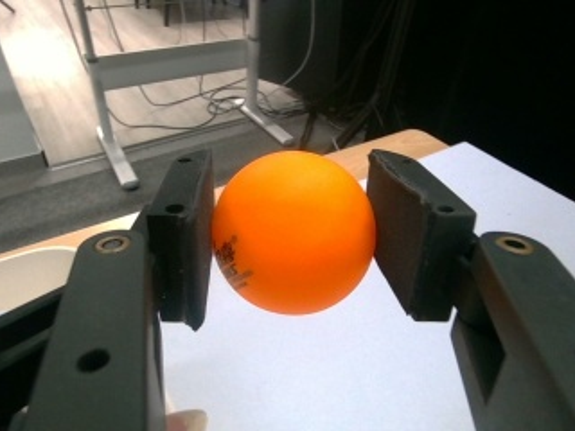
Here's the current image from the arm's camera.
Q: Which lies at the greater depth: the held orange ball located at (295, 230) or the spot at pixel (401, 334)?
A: the spot at pixel (401, 334)
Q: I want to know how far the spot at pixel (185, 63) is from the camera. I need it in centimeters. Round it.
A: 178 centimeters
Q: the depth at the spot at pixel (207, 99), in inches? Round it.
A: 91 inches
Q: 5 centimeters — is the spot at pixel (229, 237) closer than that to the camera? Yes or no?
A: no
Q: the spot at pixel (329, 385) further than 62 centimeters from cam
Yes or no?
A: no
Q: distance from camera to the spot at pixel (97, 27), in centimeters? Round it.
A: 307 centimeters
